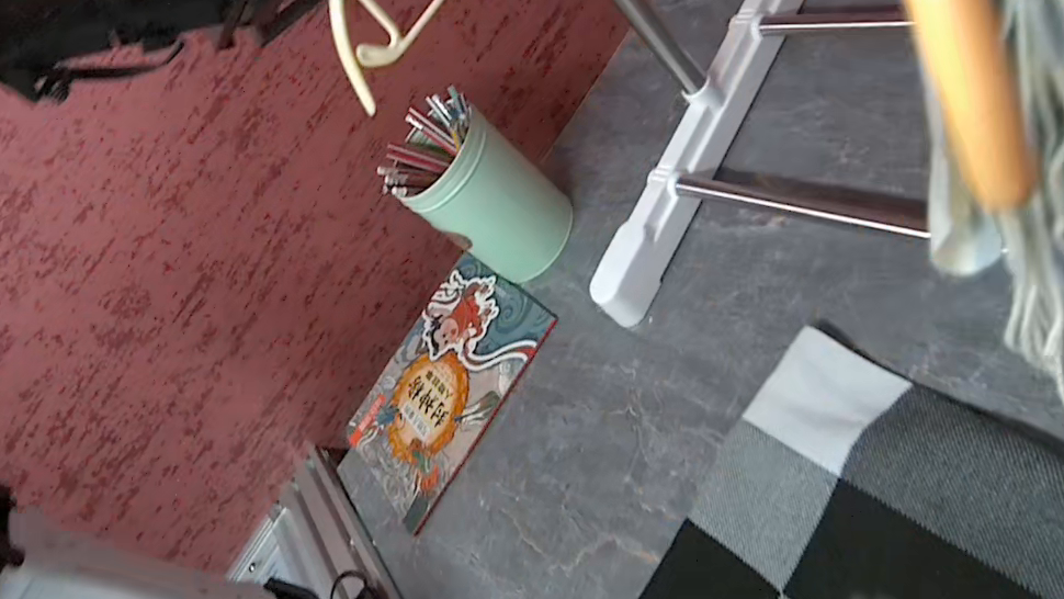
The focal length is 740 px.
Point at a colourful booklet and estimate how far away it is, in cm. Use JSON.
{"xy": [474, 339], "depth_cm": 75.5}
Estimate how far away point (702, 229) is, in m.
0.632
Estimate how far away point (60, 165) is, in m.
0.659
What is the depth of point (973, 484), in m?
0.402
